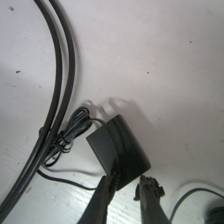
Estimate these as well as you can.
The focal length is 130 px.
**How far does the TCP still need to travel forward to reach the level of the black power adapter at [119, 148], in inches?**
about 0.9 inches

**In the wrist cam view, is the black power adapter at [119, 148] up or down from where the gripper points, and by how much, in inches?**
0.4 inches up

